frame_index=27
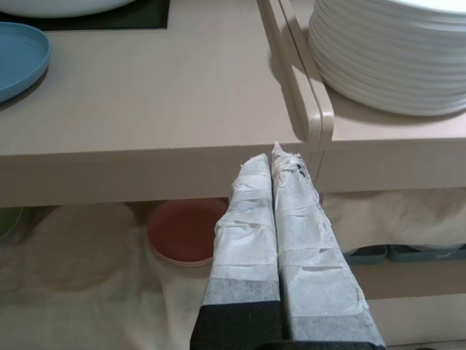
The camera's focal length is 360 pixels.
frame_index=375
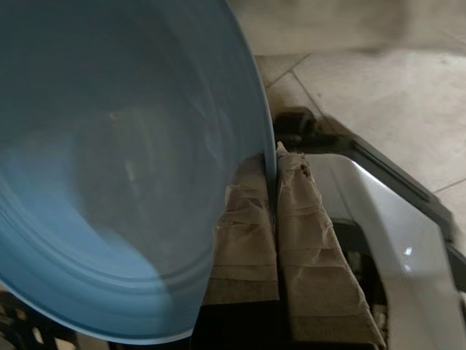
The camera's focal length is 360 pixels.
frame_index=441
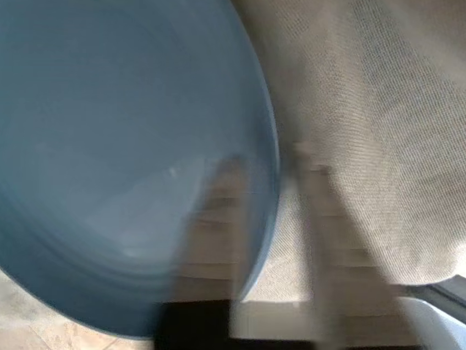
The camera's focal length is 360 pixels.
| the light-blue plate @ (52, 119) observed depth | 17.7 centimeters |
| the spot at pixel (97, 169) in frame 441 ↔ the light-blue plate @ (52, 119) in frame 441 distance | 3.2 centimeters |
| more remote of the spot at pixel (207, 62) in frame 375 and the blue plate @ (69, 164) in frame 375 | The blue plate @ (69, 164) in frame 375 |
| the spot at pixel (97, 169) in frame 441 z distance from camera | 18.0 centimeters |
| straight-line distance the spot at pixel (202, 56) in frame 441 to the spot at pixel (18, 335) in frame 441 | 145.3 centimeters |
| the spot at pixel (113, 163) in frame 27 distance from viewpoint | 38.4 centimeters |
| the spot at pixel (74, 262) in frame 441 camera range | 19.5 centimeters |
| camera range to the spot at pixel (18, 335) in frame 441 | 123.2 centimeters |
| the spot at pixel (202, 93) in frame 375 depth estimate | 14.9 centimeters |
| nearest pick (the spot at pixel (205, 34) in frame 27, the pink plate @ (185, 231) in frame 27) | The spot at pixel (205, 34) in frame 27 |
